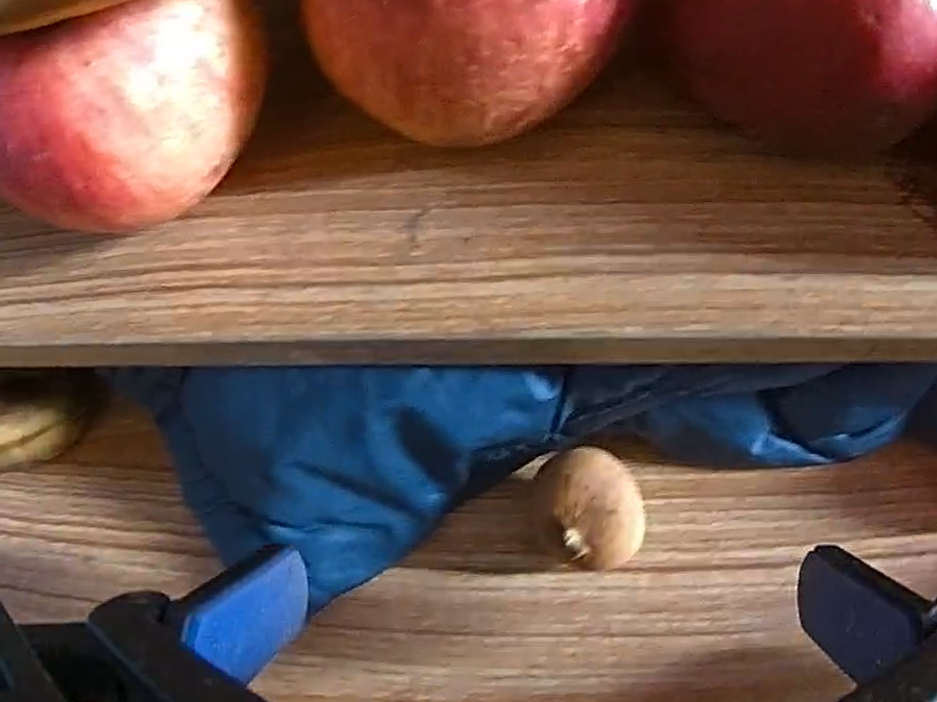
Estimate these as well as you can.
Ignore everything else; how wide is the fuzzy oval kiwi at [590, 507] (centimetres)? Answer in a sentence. In reality, the fuzzy oval kiwi at [590, 507] is 2.4 cm wide.
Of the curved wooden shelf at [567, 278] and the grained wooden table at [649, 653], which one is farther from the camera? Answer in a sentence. Comparing how far the grained wooden table at [649, 653] and the curved wooden shelf at [567, 278] are from the camera, the farther is the grained wooden table.
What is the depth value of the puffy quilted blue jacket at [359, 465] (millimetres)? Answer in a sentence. In camera coordinates, the puffy quilted blue jacket at [359, 465] has a depth of 163 mm.
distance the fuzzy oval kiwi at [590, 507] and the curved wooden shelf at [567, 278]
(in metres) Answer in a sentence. Measured point to point, the fuzzy oval kiwi at [590, 507] and the curved wooden shelf at [567, 278] are 0.055 m apart.
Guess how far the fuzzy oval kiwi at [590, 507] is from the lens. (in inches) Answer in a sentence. The distance from the camera to the fuzzy oval kiwi at [590, 507] is 6.7 in.
